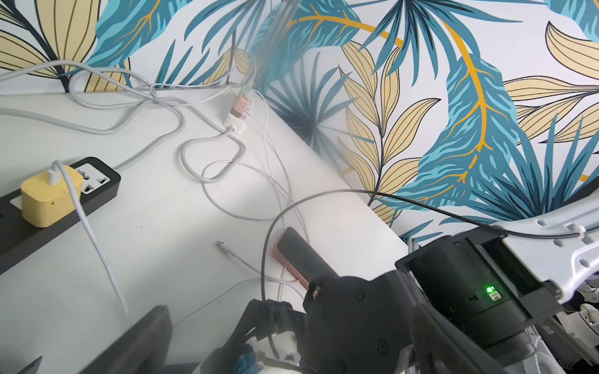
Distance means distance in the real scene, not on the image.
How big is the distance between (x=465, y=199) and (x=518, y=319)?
65.8cm

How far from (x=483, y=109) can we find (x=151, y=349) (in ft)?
2.639

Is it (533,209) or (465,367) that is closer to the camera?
(465,367)

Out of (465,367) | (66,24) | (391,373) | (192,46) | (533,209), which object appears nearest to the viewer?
(465,367)

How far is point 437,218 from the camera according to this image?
793 mm

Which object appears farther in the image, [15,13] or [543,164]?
[543,164]

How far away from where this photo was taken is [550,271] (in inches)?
7.85

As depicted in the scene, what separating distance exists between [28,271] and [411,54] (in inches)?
32.18

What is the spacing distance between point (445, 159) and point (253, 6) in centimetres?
66.2

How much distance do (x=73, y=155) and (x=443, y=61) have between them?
795mm

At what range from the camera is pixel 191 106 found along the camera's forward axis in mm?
550

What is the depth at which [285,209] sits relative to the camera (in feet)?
1.742

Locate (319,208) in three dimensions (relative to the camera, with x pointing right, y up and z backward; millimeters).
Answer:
(48, -48, -617)

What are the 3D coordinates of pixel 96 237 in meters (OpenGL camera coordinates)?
(-0.240, -0.055, -0.286)

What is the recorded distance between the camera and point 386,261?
65.4 centimetres

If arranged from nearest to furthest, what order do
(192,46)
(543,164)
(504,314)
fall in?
(504,314)
(192,46)
(543,164)

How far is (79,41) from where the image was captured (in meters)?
0.363

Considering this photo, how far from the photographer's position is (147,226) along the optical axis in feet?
1.085

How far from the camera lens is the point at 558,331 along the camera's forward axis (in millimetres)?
1101

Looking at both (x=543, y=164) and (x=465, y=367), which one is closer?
(x=465, y=367)

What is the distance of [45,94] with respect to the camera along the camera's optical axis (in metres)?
0.357

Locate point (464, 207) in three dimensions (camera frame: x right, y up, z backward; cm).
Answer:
(48.4, -5.4, -75.4)

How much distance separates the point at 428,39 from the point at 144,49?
667 millimetres
